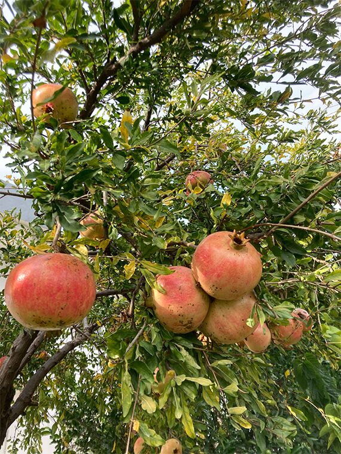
[request] Now find how far the spot at pixel <200, 266> is from the cluster of pomegranates at <221, 296>. Give it in cm. A rough figure will do.
[reply] 5 centimeters
[request] Calculate the distance from the spot at pixel <20, 293> to the spot at pixel <211, 269>. Give it in cm. A rough figure will do.
[reply] 25 centimeters
[request] Check whether the distance from the camera to the cluster of pomegranates at <221, 296> exceeds 88 centimeters.
[reply] nope
[request] camera to the spot at pixel <211, 269> distance pls
Give it in cm. A rough figure will do.
[reply] 54 centimeters
[request] how about the spot at pixel <115, 347>, is it farther than 90 centimeters from the camera
[reply] nope
[request] i need the depth for the spot at pixel <20, 293>
Give it in cm. A rough figure will do.
[reply] 49 centimeters
[request] Is the spot at pixel <200, 266> less than 30 centimeters out from the lens?
[reply] nope
